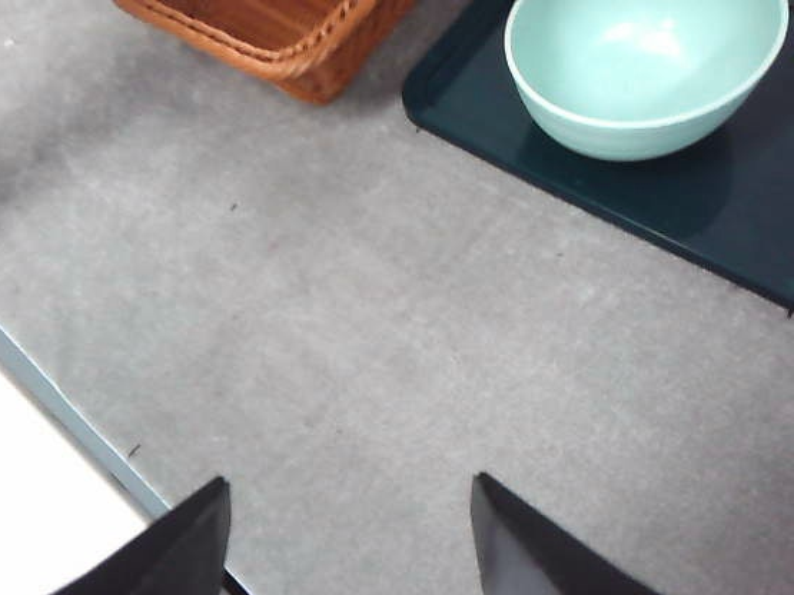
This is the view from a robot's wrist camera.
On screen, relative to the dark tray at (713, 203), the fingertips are lower.
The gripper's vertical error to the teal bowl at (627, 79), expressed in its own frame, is 7.8 cm up.
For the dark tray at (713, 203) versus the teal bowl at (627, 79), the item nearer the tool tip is the dark tray.
